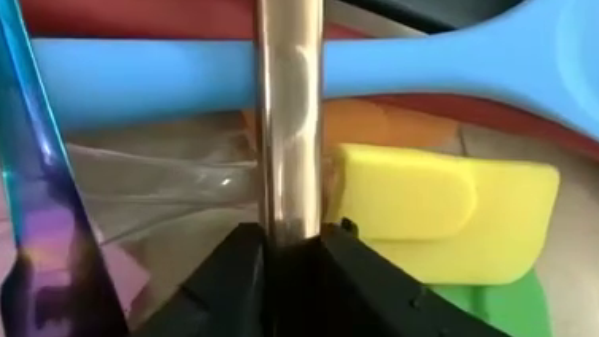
In this image, the depth of the thin copper-coloured stick at 288,69 is roughly 9 centimetres.
Relative to the camera, the blue spoon at 569,30 sits at a depth of 12 centimetres.
The depth of the spot at pixel 5,153 is 8 centimetres.
In this image, the depth of the shimmering blue-purple stick at 23,151 is roughly 8 centimetres.
Depth comparison of the spot at pixel 127,139 and the spot at pixel 50,329: the farther is the spot at pixel 127,139.
The range from the camera to the spot at pixel 229,0 is 11 centimetres.
A string stretched from the spot at pixel 129,127 to the blue spoon at 569,30 would measure 10 centimetres.
